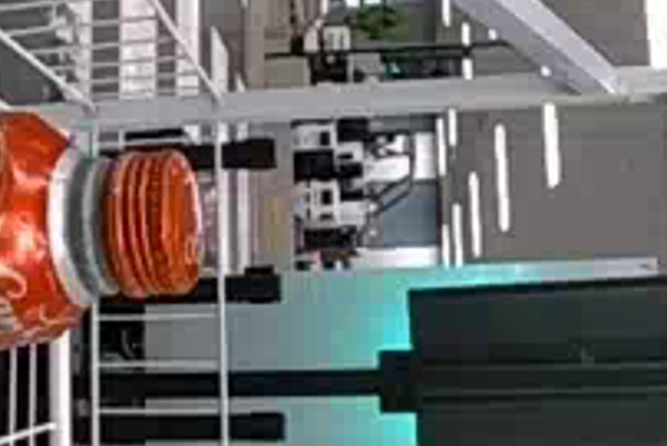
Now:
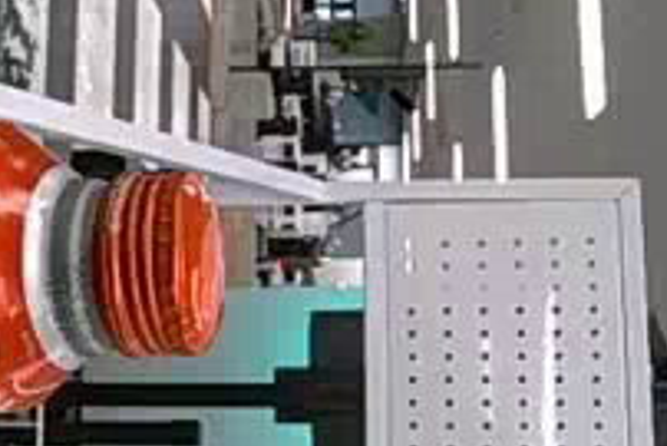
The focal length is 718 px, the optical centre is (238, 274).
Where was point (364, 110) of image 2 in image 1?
hidden
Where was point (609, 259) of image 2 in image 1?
out of view
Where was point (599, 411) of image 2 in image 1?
out of view
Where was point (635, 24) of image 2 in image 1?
out of view
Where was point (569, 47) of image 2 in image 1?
[629, 16]
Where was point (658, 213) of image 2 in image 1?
out of view
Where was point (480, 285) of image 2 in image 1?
out of view
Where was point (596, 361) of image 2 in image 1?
out of view
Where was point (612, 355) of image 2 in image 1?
out of view
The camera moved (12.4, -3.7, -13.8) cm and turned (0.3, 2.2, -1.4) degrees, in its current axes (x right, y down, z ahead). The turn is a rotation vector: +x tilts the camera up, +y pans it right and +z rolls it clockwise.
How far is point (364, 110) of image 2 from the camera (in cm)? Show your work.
In image 1: hidden, so can't triangulate
Estimated depth ≈ 818.3 cm
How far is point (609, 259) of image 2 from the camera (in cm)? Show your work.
In image 1: out of view, so can't triangulate
Estimated depth ≈ 49.6 cm
